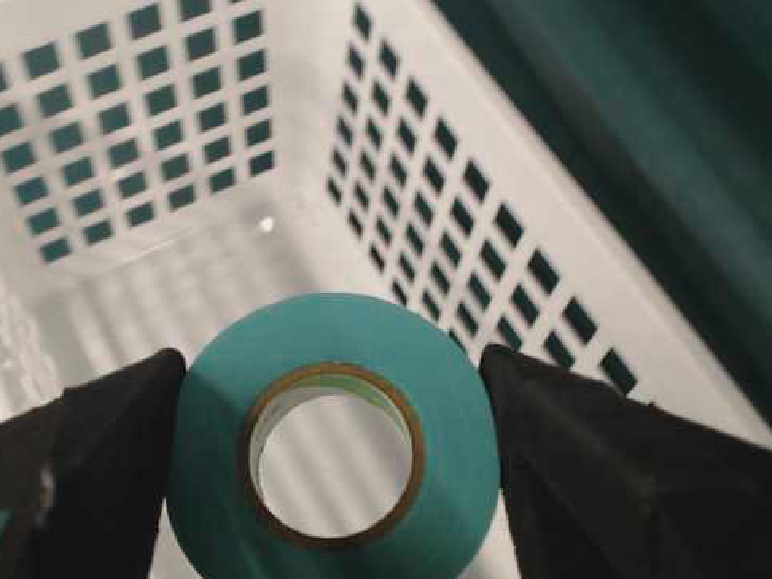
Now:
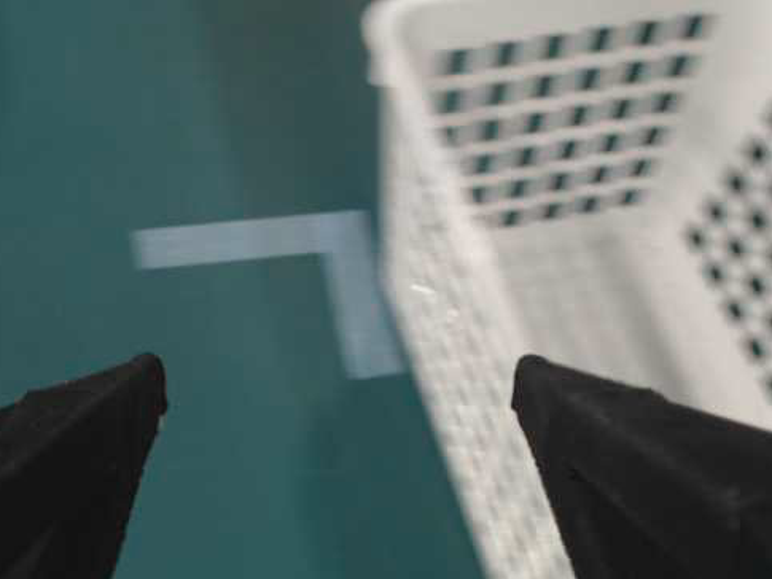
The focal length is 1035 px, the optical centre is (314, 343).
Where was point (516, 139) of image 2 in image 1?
[106, 138]
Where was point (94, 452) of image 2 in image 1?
on the gripper
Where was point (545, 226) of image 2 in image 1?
[186, 211]
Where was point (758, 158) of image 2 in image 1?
[351, 101]
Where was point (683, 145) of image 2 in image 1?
[294, 99]
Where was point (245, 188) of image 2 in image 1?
out of view
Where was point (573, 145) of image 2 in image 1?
[180, 126]
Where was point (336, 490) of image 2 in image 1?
hidden
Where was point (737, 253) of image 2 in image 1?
[364, 201]
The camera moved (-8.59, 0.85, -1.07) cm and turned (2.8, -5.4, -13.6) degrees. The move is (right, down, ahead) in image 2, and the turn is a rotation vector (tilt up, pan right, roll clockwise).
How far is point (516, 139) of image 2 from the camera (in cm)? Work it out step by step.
Match in image 1: (106, 138)
Lens distortion: small
Without the rotation = (106, 138) rotated by (-2.8, 5.4, 13.6) degrees = (253, 161)
Shift in x = 253 - 516 = -263 px
Pixels from centre = 253 - 314 = -61 px
Depth = (focal length × move right - pixels from centre × move ahead) / shift = (1035 × (-8.59) - (-61) × (-1.07)) / (-263) = (-8890.65 - 65.27) / (-263) = -8955.92 / (-263) = 34.1 cm
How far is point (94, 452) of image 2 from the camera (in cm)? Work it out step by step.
Match in image 1: it moves with the camera, so can't triangulate
Estimated depth ≈ 12.3 cm
